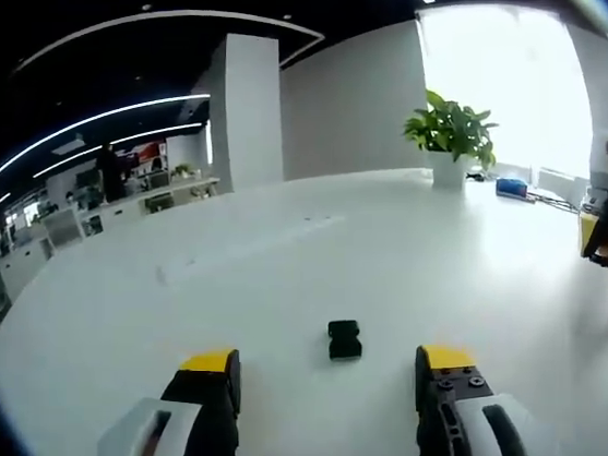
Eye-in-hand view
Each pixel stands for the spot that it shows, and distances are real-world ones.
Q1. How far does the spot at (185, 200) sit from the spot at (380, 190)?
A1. 285.8 cm

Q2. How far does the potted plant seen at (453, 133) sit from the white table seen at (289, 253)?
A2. 74.5 cm

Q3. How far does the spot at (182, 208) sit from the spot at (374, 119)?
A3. 265.4 cm

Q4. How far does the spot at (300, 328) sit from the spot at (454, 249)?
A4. 22.3 cm

